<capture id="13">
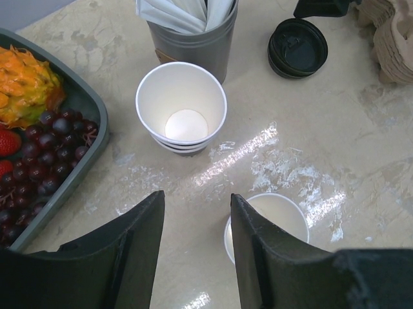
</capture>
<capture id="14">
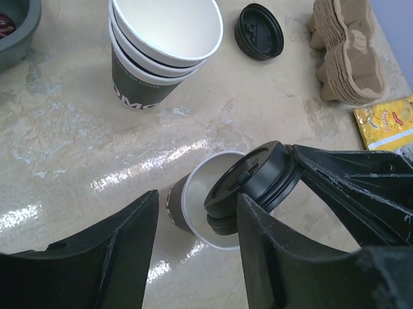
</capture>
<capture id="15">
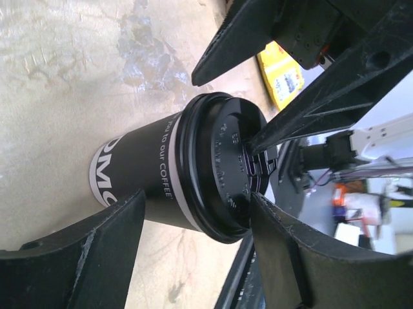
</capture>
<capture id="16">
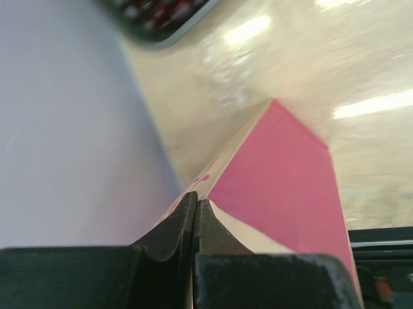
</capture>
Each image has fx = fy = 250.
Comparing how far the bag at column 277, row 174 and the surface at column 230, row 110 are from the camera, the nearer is the bag at column 277, row 174.
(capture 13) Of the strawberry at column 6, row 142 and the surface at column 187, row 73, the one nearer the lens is the surface at column 187, row 73.
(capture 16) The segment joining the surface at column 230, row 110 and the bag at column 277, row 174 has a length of 19 cm.
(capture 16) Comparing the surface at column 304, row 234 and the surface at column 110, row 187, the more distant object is the surface at column 110, row 187.
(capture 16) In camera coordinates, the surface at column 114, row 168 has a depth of 38 cm.
